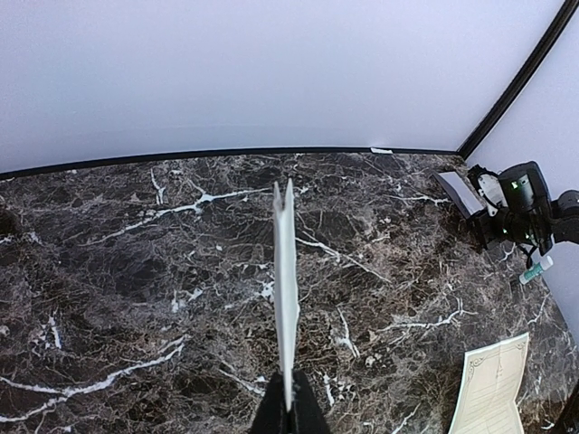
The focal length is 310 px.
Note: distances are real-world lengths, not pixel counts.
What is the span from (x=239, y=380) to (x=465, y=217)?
582 mm

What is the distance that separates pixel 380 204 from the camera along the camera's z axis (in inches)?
21.49

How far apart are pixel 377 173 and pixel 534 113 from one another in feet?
1.776

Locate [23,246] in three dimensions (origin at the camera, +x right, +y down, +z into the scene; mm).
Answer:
(-336, 36, 304)

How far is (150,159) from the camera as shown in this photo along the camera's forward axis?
454mm

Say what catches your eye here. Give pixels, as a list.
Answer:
- folded letter [286, 289]

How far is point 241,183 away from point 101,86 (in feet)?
0.842

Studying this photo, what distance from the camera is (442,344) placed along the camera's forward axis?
40.2 cm

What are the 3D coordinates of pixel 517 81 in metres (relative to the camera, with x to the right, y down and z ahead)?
(0.656, -0.381, 0.634)

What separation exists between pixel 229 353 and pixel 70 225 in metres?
0.264

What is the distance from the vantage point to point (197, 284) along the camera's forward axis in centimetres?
35.9

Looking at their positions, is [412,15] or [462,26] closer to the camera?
[412,15]

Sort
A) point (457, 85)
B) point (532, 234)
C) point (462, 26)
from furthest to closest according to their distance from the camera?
point (457, 85) > point (462, 26) > point (532, 234)

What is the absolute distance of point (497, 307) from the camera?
481 millimetres

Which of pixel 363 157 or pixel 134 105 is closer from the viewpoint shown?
pixel 134 105

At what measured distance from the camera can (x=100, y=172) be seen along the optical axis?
41.0 centimetres

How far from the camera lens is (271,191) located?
486 mm

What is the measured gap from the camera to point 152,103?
408 mm
